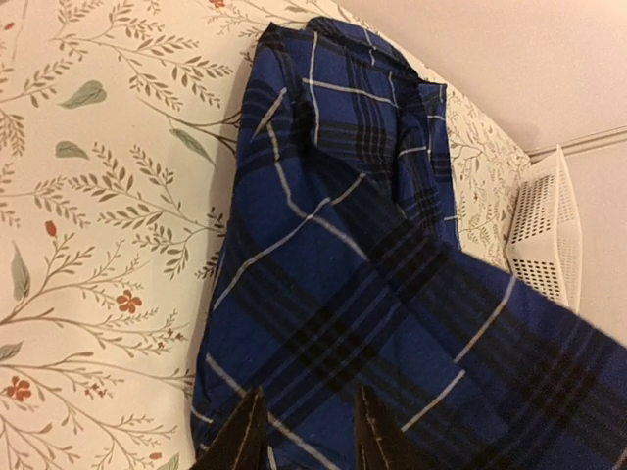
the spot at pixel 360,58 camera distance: 30.9 cm.
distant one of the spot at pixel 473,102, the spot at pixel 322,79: The spot at pixel 473,102.
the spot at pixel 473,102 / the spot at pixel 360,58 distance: 35.5 cm.
